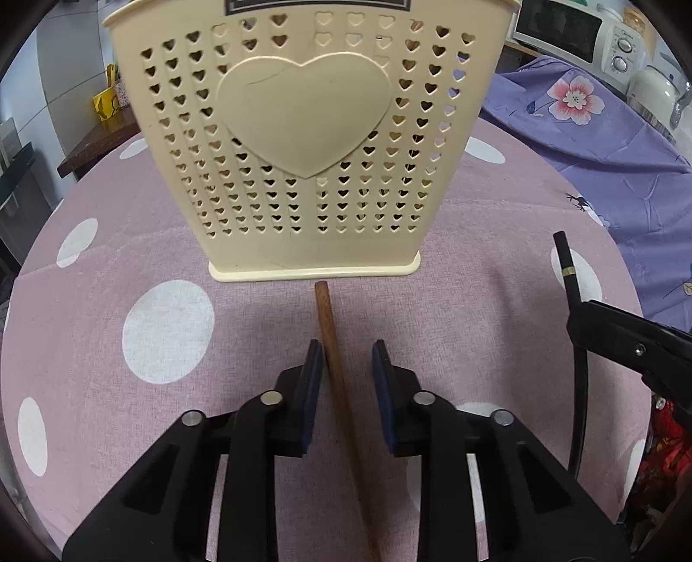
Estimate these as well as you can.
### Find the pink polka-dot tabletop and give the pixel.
(164,389)

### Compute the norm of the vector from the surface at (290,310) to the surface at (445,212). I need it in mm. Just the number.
141

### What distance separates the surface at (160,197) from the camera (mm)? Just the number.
199

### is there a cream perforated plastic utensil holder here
yes

